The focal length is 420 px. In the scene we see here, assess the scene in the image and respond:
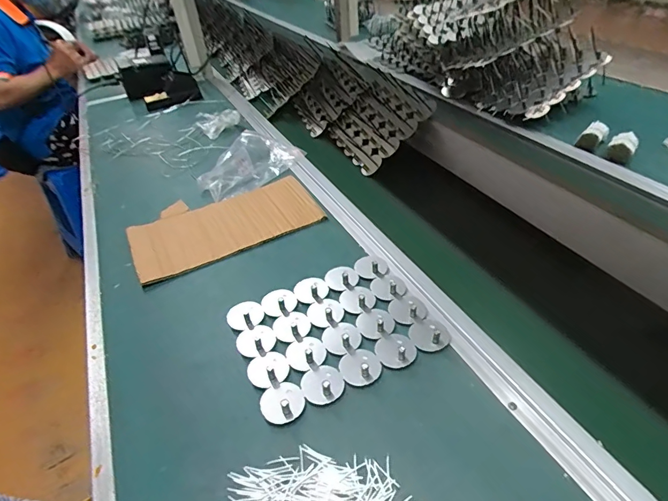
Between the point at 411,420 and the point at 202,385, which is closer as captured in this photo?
the point at 411,420

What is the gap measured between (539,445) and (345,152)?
2.090ft

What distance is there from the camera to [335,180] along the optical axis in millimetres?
869

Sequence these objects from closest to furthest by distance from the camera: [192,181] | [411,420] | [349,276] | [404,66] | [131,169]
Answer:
[411,420], [349,276], [192,181], [131,169], [404,66]

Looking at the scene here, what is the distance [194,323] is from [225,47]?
132.7cm

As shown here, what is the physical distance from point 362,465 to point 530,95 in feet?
2.772

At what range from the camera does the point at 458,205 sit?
841 mm

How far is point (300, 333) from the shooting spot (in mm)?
495

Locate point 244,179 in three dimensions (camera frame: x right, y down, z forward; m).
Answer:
(-0.173, -0.138, 0.810)

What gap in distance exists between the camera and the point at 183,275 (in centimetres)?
60.5

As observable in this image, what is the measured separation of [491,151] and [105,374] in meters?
0.703

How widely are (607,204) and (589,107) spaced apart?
0.341 metres

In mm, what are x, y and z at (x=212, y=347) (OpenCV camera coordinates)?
(-144, 115, 496)

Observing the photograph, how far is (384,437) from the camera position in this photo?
1.315ft

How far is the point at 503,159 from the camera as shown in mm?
767

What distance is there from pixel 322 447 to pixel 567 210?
626 mm

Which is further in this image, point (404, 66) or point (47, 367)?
point (47, 367)

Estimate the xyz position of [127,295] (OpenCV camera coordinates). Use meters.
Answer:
(-0.290, 0.063, 0.585)

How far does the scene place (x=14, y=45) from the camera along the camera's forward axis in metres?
1.236

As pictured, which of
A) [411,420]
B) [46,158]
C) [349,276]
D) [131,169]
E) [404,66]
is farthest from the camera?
[46,158]

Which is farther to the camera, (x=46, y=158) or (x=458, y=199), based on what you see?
(x=46, y=158)

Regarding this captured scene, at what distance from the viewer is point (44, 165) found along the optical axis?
1513 millimetres

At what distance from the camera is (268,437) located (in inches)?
15.99
